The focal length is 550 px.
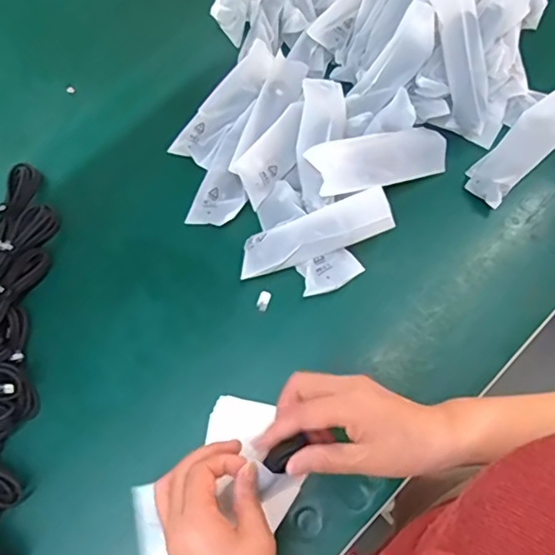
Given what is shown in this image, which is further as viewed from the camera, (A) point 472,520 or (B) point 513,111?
(B) point 513,111

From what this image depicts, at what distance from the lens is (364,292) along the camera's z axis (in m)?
0.565

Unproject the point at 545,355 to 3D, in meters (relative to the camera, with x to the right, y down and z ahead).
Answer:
(0.693, 0.201, 1.431)

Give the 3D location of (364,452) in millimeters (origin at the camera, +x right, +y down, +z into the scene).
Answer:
(62, 124, 392)

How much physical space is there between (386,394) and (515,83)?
1.311ft

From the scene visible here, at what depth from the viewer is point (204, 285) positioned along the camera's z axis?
568mm

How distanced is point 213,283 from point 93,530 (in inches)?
9.87

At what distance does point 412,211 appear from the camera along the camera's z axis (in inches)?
23.38

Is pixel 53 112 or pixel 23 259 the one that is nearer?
pixel 23 259

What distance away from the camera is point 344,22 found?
0.614 m

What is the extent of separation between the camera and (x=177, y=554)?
1.243ft

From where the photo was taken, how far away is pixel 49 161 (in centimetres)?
63.1

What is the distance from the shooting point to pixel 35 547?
494 millimetres

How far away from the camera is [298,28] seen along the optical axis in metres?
0.640

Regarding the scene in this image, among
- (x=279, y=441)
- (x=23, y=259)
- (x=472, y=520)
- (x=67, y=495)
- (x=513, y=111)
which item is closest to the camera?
(x=472, y=520)

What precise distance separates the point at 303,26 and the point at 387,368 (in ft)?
1.308

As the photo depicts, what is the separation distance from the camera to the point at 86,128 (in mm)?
637

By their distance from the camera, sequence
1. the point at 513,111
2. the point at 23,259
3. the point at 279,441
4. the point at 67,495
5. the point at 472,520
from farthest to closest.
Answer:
1. the point at 513,111
2. the point at 23,259
3. the point at 67,495
4. the point at 279,441
5. the point at 472,520

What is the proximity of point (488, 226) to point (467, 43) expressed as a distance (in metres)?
0.190

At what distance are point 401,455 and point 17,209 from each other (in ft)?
1.488

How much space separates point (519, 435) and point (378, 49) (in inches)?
17.42

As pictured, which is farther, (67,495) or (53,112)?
(53,112)

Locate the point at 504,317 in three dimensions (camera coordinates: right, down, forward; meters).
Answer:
(0.229, 0.040, 0.559)
